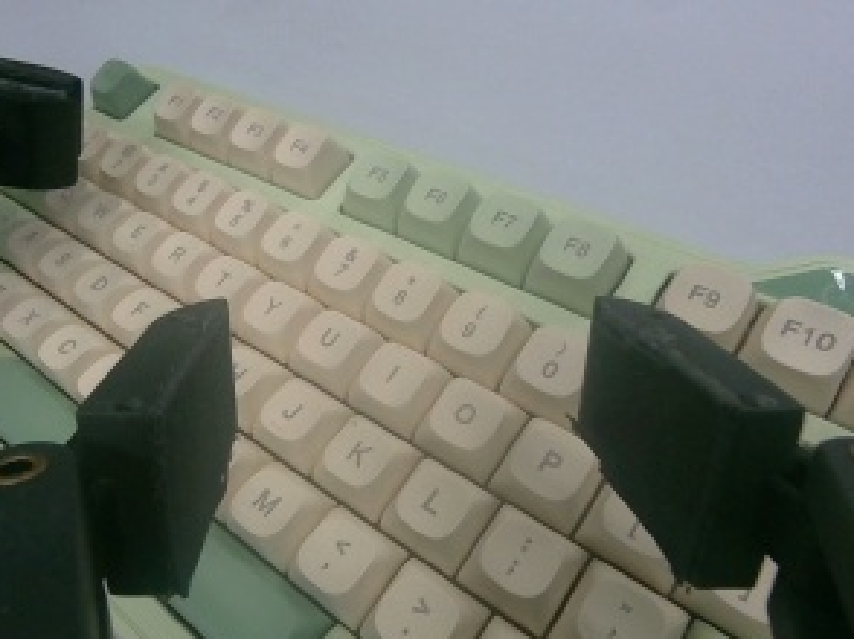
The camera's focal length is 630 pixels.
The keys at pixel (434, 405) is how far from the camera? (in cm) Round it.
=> 13 cm
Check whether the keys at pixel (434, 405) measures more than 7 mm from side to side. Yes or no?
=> yes
